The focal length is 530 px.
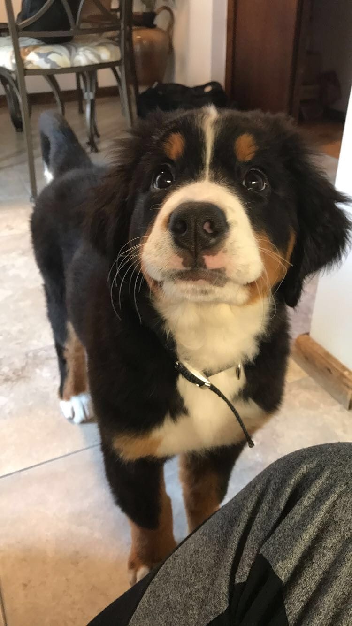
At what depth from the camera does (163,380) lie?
113cm

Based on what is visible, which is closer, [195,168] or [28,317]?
[195,168]

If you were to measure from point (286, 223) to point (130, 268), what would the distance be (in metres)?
0.33

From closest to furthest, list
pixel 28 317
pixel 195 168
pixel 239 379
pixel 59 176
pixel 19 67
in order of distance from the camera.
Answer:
1. pixel 195 168
2. pixel 239 379
3. pixel 59 176
4. pixel 28 317
5. pixel 19 67

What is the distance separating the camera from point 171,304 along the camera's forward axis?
1.05m

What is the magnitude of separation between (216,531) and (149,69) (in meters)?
4.39

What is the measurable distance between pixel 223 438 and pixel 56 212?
0.80 meters

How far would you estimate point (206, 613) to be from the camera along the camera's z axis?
80 cm

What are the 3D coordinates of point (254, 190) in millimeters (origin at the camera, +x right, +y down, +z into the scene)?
(147, -230, 997)

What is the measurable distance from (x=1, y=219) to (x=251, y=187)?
233 cm

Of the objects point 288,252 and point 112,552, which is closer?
point 288,252

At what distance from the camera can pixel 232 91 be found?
13.7 ft

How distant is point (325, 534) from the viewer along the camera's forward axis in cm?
75

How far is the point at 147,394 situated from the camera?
1132 mm

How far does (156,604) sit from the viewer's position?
2.80ft

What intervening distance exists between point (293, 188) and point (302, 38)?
9.44 feet

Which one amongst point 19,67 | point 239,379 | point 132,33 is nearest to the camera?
point 239,379

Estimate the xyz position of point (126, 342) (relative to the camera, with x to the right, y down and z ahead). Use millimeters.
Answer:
(-106, 63, 1139)

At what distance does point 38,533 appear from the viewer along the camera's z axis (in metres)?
1.44

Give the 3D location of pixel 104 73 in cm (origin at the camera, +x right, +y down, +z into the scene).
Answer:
(-76, -255, 566)

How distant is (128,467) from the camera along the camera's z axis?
124 centimetres

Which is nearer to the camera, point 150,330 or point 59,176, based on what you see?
point 150,330

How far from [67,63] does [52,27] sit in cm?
20
